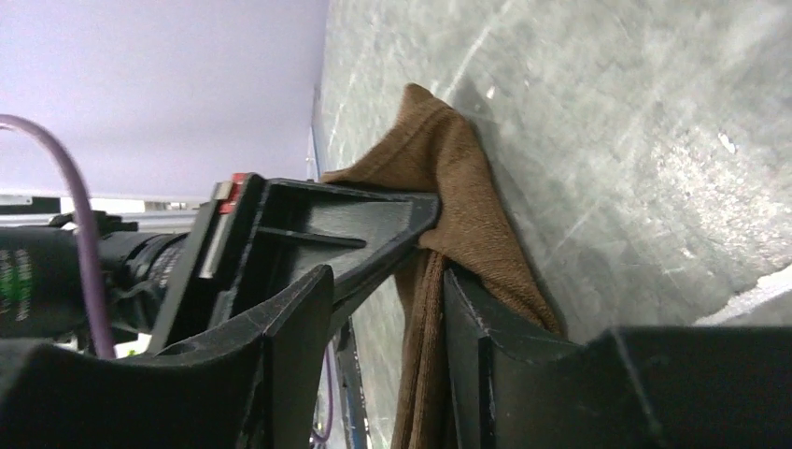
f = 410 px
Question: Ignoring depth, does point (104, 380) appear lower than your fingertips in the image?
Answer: yes

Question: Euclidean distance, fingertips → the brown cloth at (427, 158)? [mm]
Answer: ~50 millimeters

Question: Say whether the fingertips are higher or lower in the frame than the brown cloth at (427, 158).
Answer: lower

